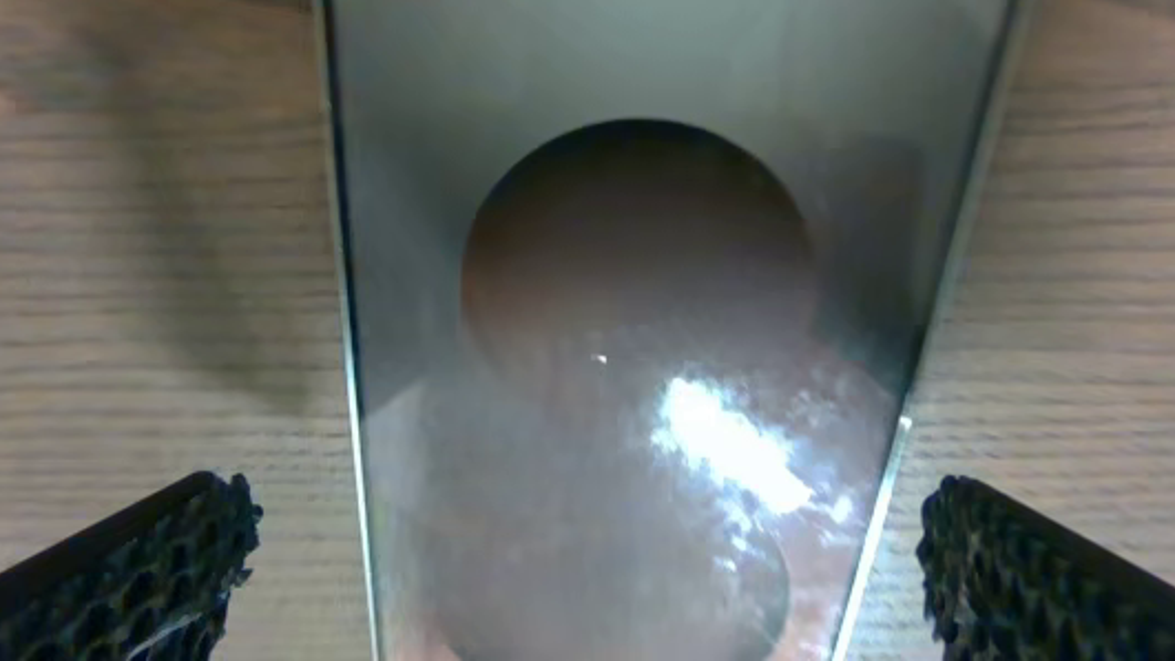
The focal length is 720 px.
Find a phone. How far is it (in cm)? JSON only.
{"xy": [667, 60], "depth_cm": 8.8}
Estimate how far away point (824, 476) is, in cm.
11.2
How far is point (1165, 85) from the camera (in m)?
0.09
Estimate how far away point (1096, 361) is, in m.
0.11
